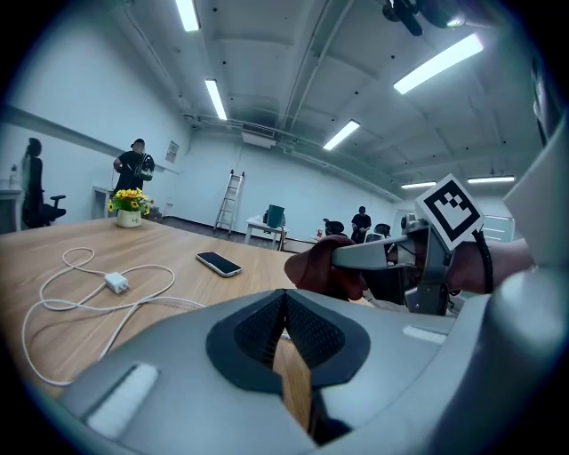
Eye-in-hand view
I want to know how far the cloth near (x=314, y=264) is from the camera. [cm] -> The depth is 19.1 centimeters.
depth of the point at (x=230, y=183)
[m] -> The point at (x=230, y=183) sits about 3.755 meters away.
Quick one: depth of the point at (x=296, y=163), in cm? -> Somewhere near 404.1 centimeters.
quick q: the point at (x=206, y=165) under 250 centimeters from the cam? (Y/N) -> N.
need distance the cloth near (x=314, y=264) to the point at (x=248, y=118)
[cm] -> My estimate is 451.3 centimeters.
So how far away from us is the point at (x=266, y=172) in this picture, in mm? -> Looks like 3927 millimeters.
